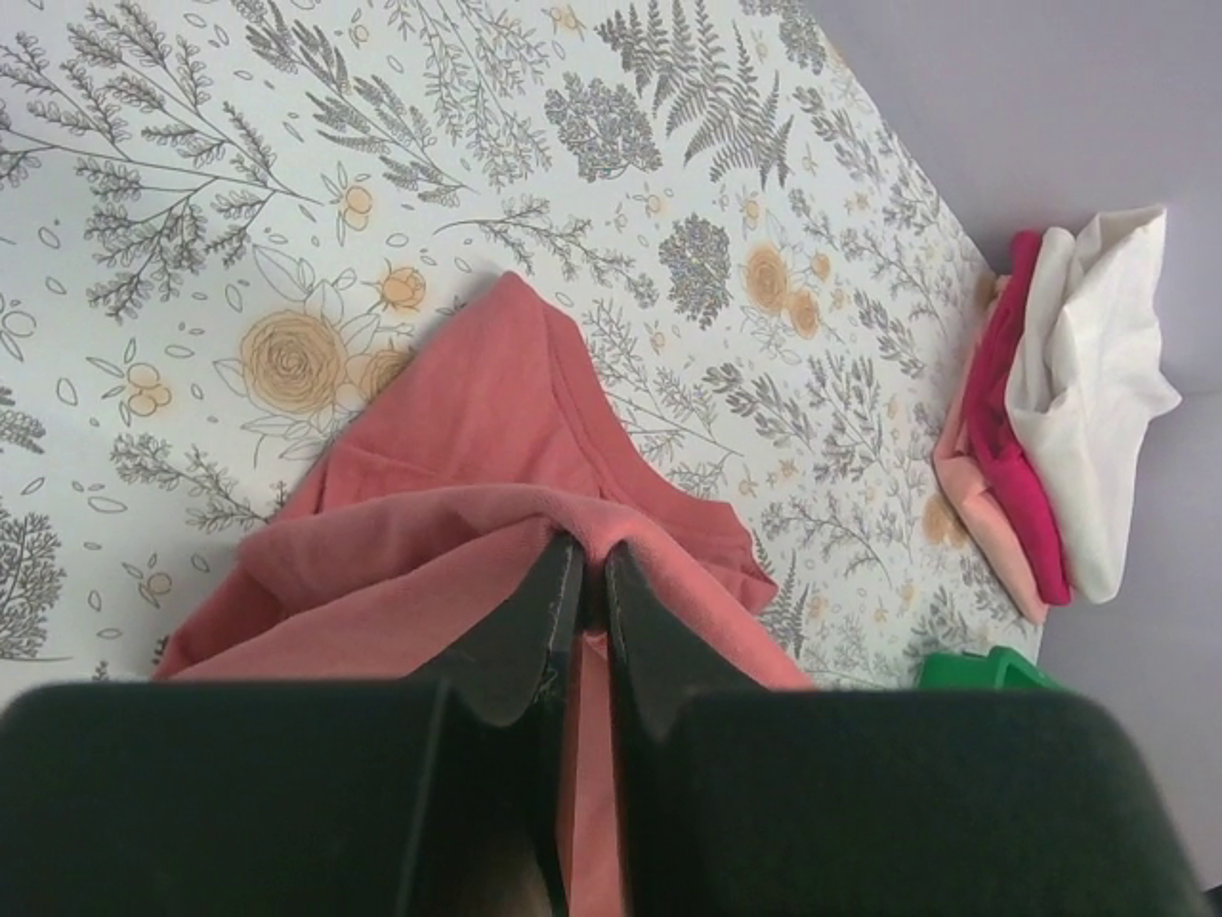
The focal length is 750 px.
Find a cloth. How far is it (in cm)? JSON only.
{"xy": [1089, 390], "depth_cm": 56.1}
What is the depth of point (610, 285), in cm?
38.1
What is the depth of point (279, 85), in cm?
28.0
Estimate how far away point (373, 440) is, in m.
0.299
